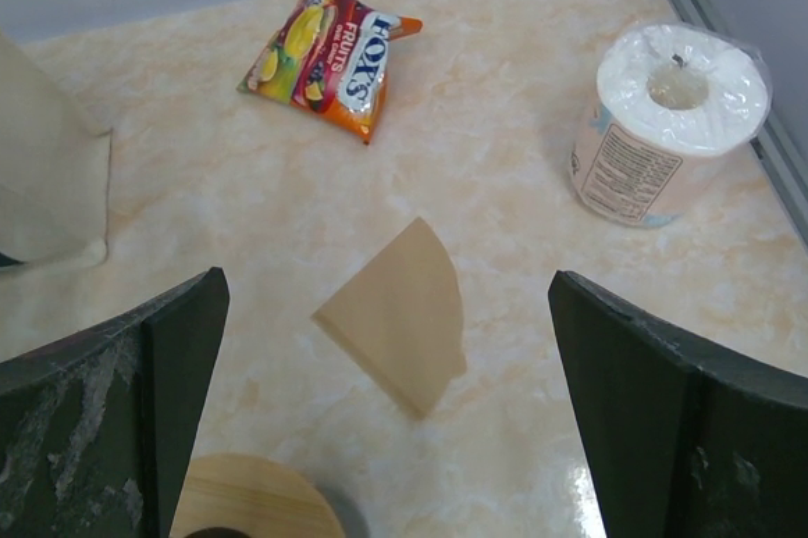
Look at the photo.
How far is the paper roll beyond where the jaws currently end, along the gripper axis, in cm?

approximately 20.5 cm

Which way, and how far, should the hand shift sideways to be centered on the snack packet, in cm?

6.5 cm left

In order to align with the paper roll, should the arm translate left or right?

right

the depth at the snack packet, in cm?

approximately 48.5 cm

